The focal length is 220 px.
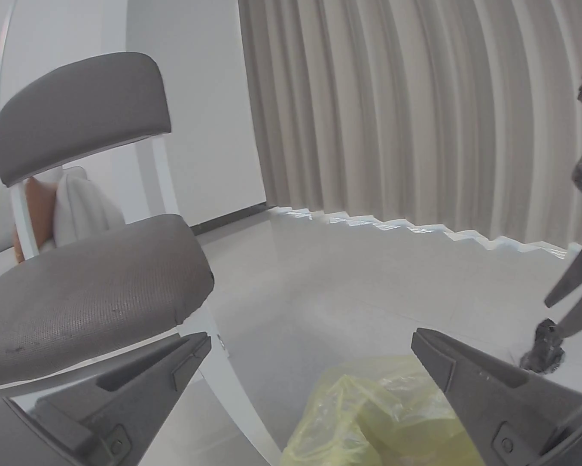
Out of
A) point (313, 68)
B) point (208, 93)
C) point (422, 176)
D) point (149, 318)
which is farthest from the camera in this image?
point (208, 93)

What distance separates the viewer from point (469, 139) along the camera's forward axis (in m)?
0.837

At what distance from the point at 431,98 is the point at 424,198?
55.5 centimetres

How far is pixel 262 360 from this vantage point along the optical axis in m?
0.572

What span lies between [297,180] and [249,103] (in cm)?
90.5

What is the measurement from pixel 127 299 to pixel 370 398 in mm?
244

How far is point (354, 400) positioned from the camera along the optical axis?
0.200 meters

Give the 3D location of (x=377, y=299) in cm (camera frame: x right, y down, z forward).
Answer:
(29.9, 23.6, 72.6)

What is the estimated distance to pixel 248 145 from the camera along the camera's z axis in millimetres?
1959

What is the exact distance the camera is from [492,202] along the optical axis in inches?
32.12

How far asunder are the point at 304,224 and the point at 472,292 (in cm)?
118.4

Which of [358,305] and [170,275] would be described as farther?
[358,305]

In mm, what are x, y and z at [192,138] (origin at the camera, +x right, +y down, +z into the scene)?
(-793, -748, 1607)

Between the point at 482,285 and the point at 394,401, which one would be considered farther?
the point at 482,285

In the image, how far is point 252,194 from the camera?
2064 mm

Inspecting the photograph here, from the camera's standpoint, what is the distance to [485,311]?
526 mm

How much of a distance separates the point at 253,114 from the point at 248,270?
1534 millimetres

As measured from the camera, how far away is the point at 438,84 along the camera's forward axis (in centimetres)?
85.7

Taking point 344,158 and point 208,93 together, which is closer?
point 344,158

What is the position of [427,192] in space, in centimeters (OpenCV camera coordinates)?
(76.1, -22.3, 109.5)

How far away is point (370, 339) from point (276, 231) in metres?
1.128

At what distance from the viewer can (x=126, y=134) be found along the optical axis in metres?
0.348

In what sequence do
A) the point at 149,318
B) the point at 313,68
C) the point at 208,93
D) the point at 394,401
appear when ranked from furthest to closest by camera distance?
the point at 208,93
the point at 313,68
the point at 394,401
the point at 149,318
